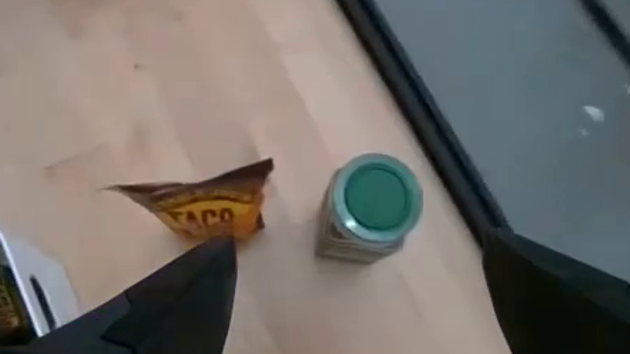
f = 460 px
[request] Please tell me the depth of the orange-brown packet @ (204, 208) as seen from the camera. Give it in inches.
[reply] 9.0in or so.
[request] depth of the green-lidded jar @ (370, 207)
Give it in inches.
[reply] Roughly 8.7in.
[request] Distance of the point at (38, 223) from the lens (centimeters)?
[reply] 30.5cm from the camera.
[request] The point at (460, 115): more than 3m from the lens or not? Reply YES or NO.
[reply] NO.
